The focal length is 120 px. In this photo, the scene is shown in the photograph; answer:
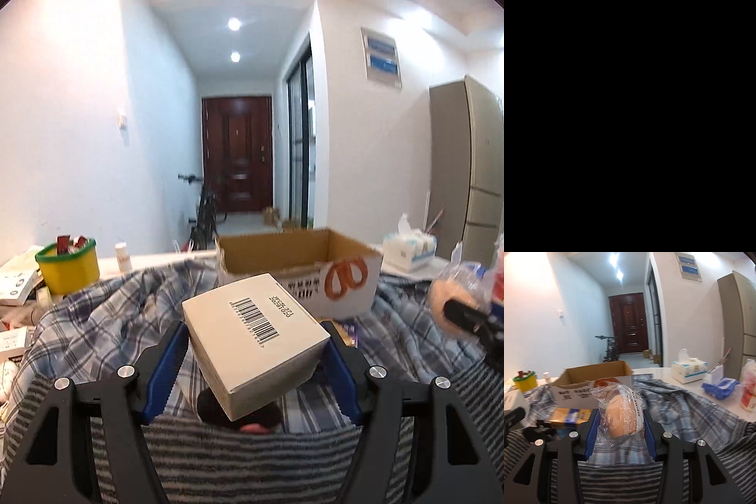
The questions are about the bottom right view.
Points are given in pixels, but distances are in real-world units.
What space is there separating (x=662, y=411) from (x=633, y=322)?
4017 millimetres

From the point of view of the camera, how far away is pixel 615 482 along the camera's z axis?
110mm

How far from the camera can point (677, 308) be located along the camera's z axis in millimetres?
1230

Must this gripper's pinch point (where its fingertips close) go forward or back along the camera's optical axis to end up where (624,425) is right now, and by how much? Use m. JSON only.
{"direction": "back", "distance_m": 0.029}

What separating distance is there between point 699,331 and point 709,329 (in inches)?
6.70

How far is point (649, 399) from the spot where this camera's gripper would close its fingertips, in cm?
19.2

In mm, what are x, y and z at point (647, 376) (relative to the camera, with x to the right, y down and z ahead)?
(74, -9, 499)

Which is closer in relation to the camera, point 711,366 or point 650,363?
point 711,366

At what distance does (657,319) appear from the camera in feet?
8.083

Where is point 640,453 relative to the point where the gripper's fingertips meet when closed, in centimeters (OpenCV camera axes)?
(3.1, 8.6, 4.5)

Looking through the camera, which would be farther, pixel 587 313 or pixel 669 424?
pixel 587 313

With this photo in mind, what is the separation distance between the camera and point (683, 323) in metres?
1.305

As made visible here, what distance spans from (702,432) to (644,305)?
4.160m

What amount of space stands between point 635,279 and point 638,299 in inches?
32.80

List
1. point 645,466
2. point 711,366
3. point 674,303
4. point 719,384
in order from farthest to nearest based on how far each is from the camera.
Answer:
point 711,366 → point 674,303 → point 719,384 → point 645,466

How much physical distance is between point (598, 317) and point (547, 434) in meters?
2.814

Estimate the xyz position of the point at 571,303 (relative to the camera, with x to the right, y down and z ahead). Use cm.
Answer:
(-81.4, -108.8, 132.5)

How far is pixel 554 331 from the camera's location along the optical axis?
1039 mm

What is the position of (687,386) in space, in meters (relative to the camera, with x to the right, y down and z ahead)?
(0.207, 0.029, 0.391)

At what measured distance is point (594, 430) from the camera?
0.085 meters

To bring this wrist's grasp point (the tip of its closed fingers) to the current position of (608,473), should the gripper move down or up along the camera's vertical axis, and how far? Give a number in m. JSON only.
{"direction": "down", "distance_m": 0.094}

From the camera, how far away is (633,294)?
3.333 m

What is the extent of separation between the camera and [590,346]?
6.711 ft

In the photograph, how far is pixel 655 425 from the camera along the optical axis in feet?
0.294

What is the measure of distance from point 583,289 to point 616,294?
6.908 feet

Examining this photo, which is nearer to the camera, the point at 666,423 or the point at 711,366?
the point at 666,423

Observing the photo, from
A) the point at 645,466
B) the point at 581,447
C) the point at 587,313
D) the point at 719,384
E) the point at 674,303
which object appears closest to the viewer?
the point at 581,447
